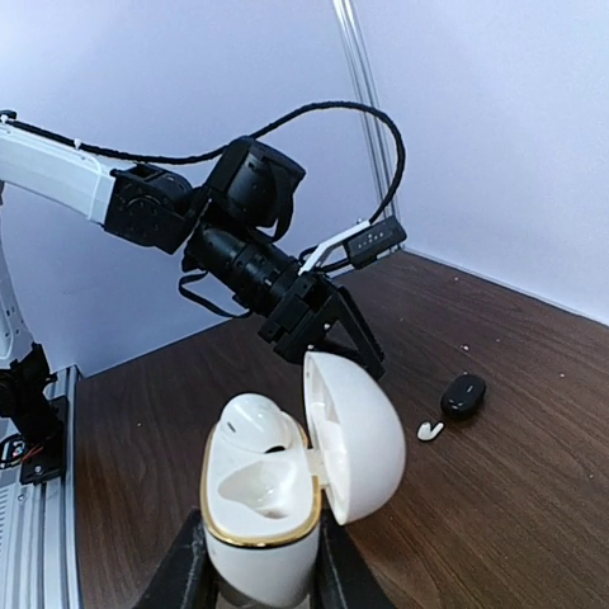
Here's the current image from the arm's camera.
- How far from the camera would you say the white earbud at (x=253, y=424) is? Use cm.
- 9.1 centimeters
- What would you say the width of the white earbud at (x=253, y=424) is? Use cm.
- 1.5 centimeters
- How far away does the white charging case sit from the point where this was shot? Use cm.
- 7.6 centimeters
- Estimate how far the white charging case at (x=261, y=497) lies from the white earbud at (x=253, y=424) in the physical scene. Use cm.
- 1.8 centimeters
